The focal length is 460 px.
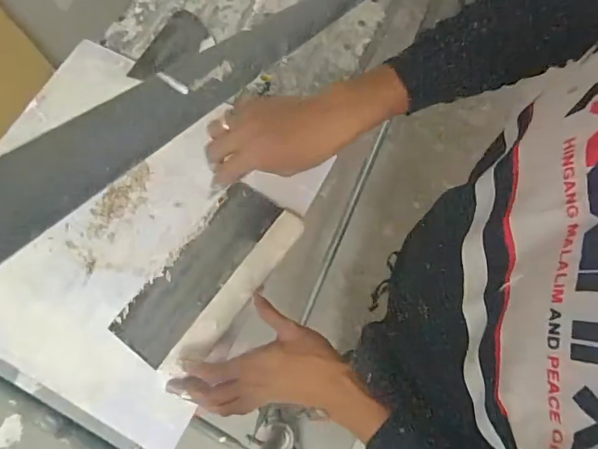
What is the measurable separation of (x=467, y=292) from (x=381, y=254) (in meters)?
1.31

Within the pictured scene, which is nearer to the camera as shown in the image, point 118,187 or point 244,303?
point 244,303

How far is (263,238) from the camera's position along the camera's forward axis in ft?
1.90

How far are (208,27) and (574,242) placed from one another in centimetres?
61.8

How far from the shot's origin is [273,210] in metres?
0.60

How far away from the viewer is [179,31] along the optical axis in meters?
0.70

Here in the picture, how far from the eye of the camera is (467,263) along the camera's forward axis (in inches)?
15.15

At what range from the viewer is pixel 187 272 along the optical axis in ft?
1.92

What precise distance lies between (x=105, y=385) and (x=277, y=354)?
0.21 m

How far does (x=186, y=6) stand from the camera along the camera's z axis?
71.5 centimetres

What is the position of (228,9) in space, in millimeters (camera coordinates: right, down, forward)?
(-110, -334, 717)

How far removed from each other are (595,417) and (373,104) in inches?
12.79

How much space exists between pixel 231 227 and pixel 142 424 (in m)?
0.25

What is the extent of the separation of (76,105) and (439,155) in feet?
4.16

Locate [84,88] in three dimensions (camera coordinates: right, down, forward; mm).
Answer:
(-312, -198, 673)

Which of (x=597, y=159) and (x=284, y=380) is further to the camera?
(x=284, y=380)

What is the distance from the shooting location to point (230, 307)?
54.7cm

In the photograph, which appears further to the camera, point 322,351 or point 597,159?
point 322,351

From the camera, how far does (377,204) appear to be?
1.67 m

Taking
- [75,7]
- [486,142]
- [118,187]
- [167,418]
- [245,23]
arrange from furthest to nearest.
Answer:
[75,7] → [486,142] → [245,23] → [118,187] → [167,418]

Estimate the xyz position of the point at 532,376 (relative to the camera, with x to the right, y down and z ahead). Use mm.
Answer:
(141, 92, 273)

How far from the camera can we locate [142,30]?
2.322 feet

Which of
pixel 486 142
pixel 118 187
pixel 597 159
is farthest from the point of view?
pixel 486 142
